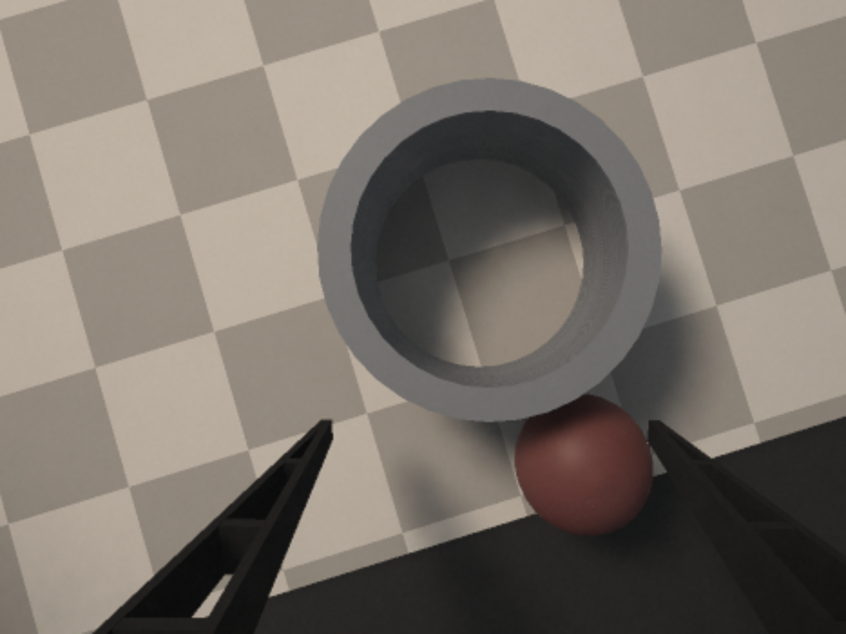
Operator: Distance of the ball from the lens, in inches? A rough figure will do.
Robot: 6 in
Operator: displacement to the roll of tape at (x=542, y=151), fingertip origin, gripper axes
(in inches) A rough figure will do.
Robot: 1 in to the right, 3 in up and 1 in forward
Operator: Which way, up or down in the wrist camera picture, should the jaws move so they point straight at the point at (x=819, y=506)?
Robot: down
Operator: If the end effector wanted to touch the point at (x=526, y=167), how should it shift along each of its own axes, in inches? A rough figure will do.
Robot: 1 in to the right, 3 in up and 2 in forward
